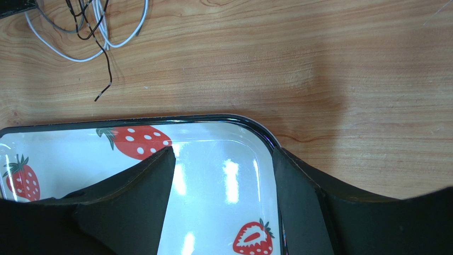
[request] Is the tray near x=223, y=175 less than 2 centimeters from the gripper's fingertips? Reply YES or NO.
[reply] NO
